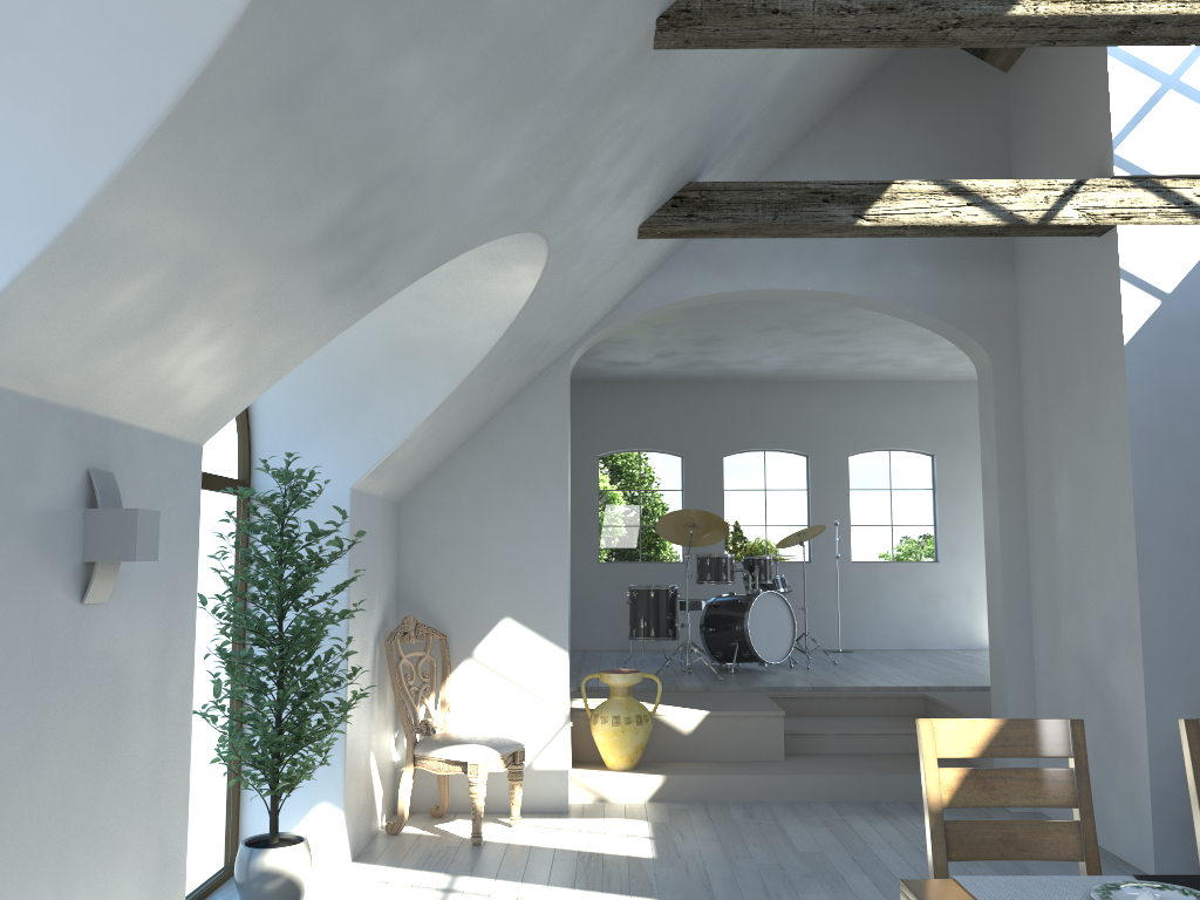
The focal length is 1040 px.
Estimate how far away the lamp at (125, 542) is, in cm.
255.7
